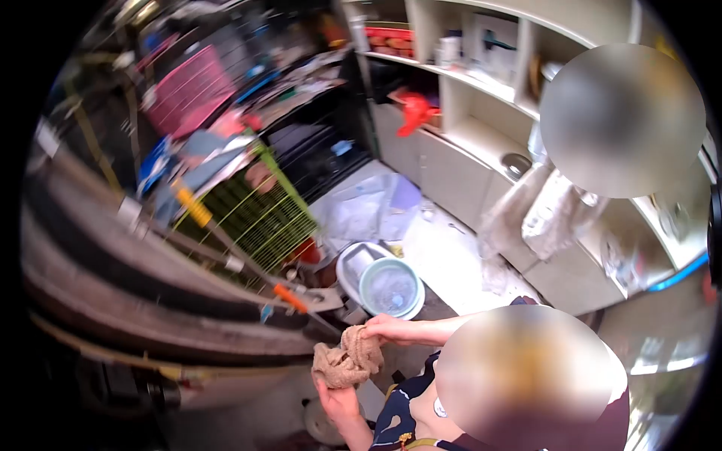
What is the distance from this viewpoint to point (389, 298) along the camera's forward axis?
4.378 feet

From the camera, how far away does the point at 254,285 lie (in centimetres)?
81.5

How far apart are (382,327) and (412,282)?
0.921 meters

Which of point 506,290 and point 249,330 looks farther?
point 506,290

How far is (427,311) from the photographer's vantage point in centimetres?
131.8

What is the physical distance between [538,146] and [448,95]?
0.504m

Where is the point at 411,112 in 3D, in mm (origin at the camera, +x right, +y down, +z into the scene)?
(186, -602, 1011)

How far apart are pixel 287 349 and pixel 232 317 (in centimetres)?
36.8

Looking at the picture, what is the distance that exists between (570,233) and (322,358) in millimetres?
1001

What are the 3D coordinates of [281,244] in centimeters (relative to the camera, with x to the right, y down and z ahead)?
(-37.9, 3.5, 90.0)

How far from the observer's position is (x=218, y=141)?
1.845 ft

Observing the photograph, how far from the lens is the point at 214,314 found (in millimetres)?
452

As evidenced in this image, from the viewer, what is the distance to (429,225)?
5.343 feet

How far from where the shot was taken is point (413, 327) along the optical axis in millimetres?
430

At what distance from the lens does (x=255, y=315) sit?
2.052 ft

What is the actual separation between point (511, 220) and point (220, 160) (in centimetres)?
116.5

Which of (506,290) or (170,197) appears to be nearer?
(170,197)

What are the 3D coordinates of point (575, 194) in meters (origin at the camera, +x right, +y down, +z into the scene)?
(0.676, -0.137, 0.548)

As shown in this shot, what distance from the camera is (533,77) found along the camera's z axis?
513mm

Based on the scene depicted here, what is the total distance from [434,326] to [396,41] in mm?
1188
